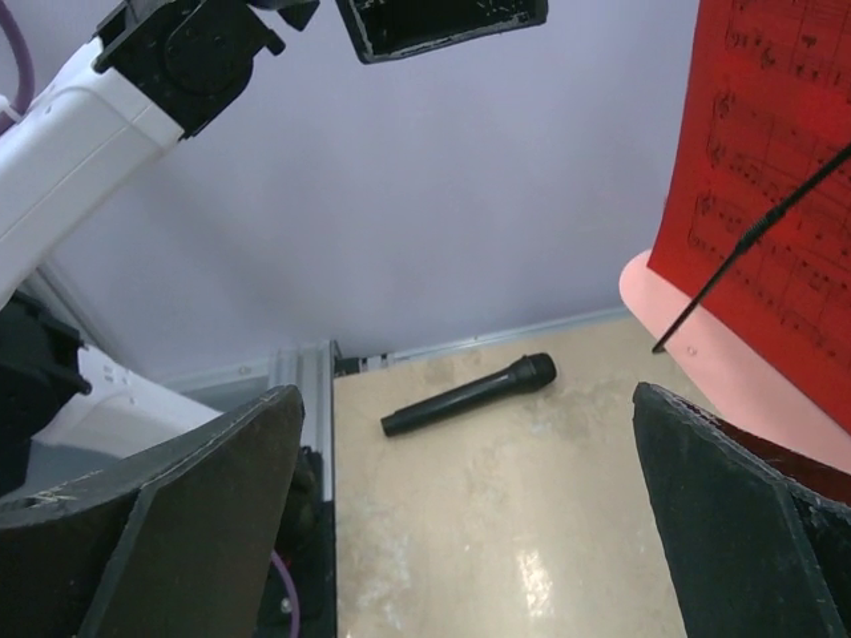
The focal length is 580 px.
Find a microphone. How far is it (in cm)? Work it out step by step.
Position in the image: (531, 372)
Endpoints: (385, 435), (554, 363)
Span in pixels = sqrt((554 - 385)^2 + (435 - 363)^2) = 184 px
Real span ≈ 23.3 cm
Depth = focal length * real span / span in pixels = 580 * 23.3 / 184 = 73.4 cm
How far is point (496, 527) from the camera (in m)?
0.639
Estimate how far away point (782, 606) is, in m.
0.079
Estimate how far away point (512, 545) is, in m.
0.623
